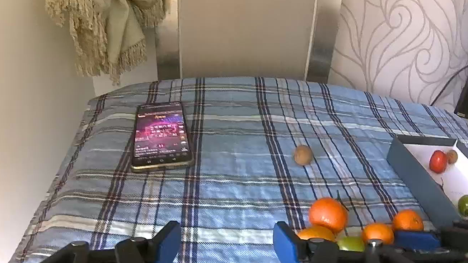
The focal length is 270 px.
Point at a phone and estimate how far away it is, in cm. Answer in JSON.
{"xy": [161, 135], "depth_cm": 35.2}
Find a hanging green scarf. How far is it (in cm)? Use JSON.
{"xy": [103, 1], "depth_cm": 32.3}
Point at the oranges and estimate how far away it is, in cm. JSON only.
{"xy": [329, 214], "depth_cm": 22.8}
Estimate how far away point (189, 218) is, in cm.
25.6
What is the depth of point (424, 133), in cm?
42.7
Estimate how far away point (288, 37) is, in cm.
51.7
